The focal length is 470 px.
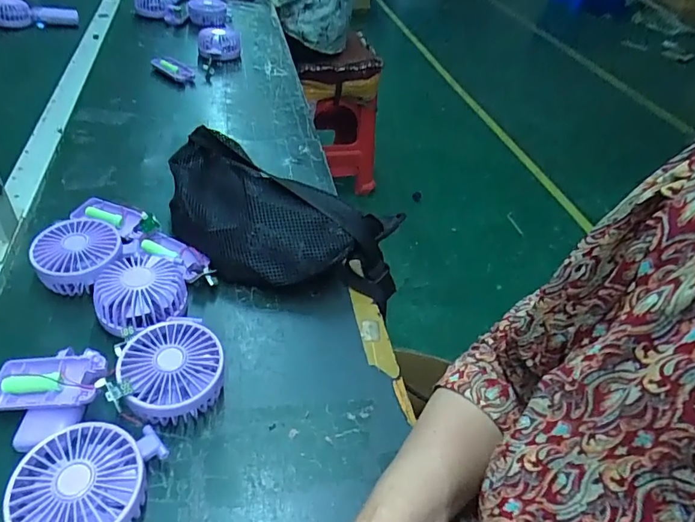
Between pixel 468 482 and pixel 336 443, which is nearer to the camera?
pixel 468 482

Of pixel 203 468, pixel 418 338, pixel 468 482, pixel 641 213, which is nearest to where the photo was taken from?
pixel 641 213

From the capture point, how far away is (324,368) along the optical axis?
44.9 cm

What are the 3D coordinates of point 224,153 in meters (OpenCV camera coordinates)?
(-0.149, -0.130, 0.552)

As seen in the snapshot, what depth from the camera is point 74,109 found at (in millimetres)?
712

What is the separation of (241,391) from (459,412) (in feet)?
0.625

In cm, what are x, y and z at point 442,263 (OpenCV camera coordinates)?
(34.8, 0.8, 178.4)

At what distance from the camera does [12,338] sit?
0.437m

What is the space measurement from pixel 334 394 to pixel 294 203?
0.202m

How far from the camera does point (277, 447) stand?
0.387 m

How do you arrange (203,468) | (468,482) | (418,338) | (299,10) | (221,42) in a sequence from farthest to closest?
(418,338), (299,10), (221,42), (203,468), (468,482)

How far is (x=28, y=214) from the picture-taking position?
1.803 feet

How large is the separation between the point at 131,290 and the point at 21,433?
0.145 metres

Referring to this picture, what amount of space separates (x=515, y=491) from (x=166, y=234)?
43.6 cm

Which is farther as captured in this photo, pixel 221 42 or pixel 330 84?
pixel 330 84

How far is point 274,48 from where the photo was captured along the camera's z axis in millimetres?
1050

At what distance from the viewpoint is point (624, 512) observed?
0.215 metres

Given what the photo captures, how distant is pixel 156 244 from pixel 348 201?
4.490 ft

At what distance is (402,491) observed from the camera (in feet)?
0.993

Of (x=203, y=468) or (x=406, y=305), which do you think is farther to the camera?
(x=406, y=305)

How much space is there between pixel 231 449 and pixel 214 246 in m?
0.219

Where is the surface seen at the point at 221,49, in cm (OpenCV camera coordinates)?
(-26.1, -43.5, 94.2)

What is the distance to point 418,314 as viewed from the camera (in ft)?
5.270
